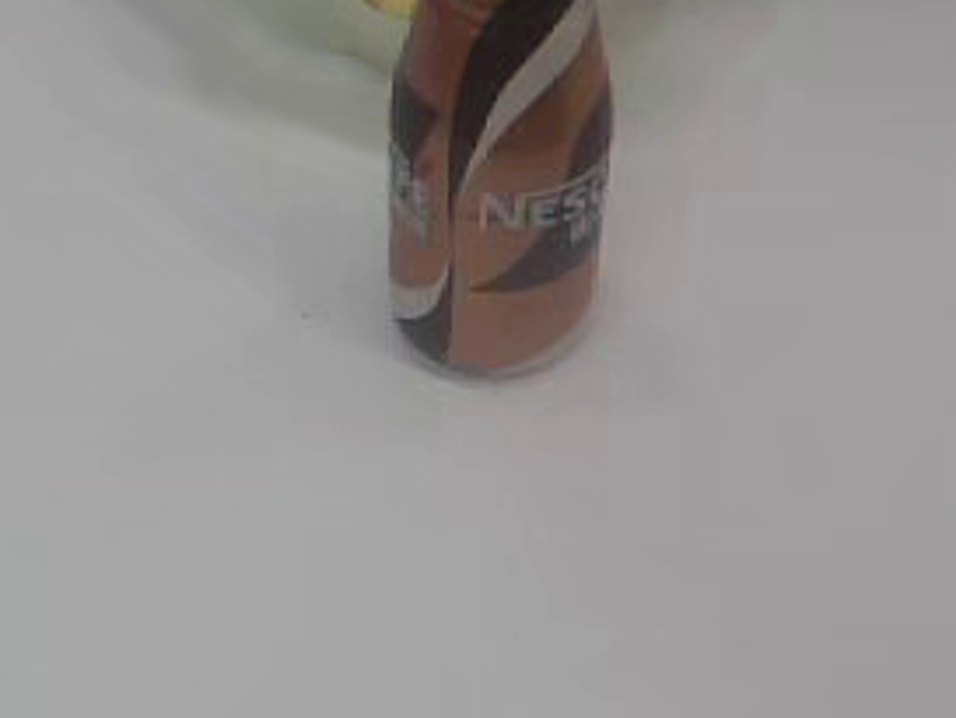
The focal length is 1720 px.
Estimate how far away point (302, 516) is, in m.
0.446
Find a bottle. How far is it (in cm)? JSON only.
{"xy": [502, 113], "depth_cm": 41.0}
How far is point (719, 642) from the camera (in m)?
0.428
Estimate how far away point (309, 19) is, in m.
0.560
